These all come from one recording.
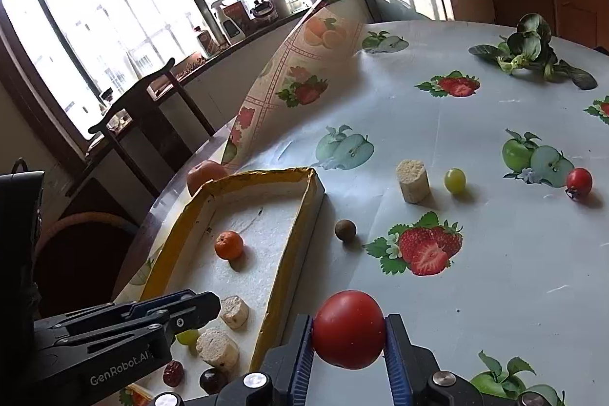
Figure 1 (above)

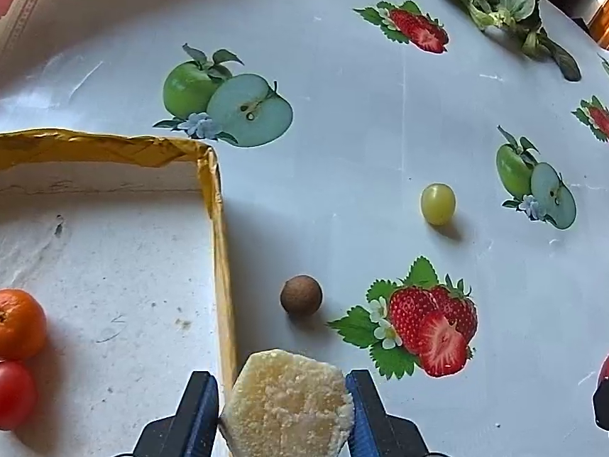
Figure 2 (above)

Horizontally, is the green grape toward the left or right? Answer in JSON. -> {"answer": "right"}
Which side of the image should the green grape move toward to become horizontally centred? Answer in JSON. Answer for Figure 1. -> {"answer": "left"}
